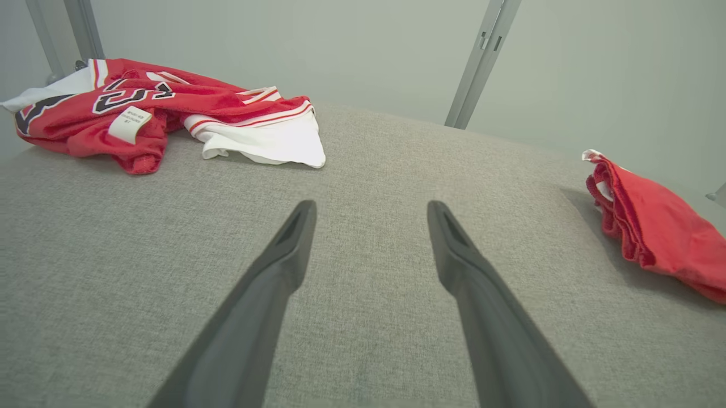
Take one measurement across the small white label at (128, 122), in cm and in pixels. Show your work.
Physical size ≈ 2.9 cm
Endpoints: (119, 139), (138, 108)
Apparent size = √((138 − 119)² + (139 − 108)²) = 36 px
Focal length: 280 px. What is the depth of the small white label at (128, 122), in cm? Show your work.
Distance = focal length × physical size ÷ apparent size = 280 × 2.9 ÷ 36 = 22.6 cm
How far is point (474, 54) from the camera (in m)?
0.61
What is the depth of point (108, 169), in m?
0.23
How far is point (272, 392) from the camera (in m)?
0.14
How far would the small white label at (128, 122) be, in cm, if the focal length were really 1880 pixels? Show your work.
Distance = focal length × physical size ÷ apparent size = 1880 × 2.9 ÷ 36 = 151.4 cm
